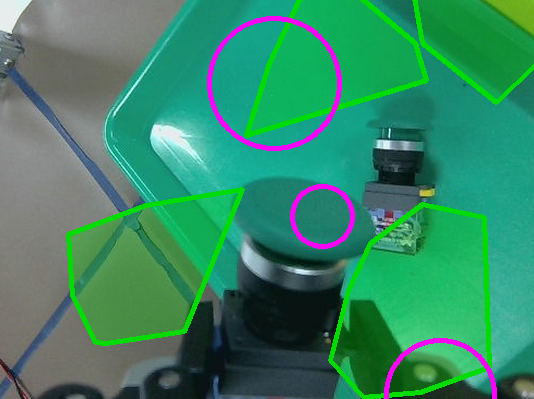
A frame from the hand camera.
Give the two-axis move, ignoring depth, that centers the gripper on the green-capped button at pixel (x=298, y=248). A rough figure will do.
Translate 0 cm to the right and 4 cm up.
